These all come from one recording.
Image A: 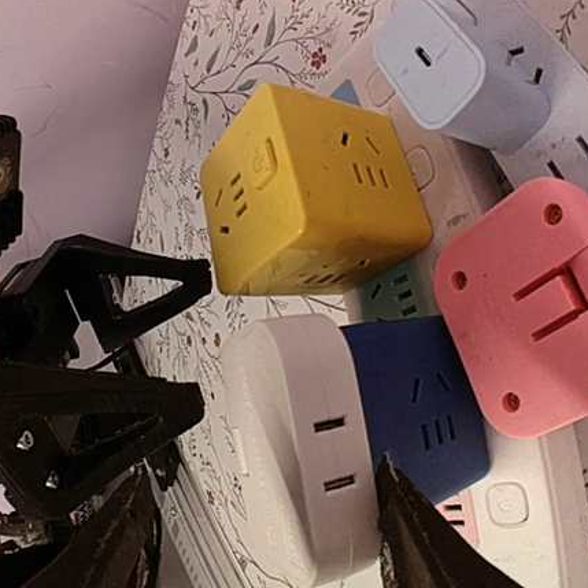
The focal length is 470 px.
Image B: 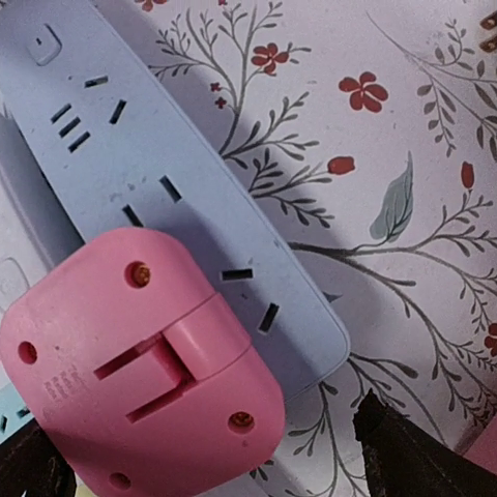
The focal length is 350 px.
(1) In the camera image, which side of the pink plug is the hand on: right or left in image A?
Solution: left
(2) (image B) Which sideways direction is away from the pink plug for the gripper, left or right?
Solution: right
